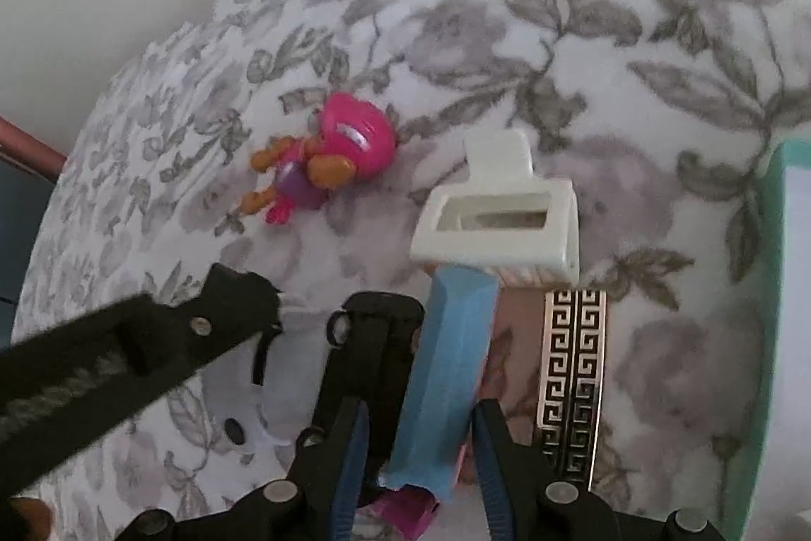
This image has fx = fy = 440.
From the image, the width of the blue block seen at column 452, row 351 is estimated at 2 centimetres.
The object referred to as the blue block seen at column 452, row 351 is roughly 6 centimetres long.
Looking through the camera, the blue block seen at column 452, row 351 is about 12 centimetres away.
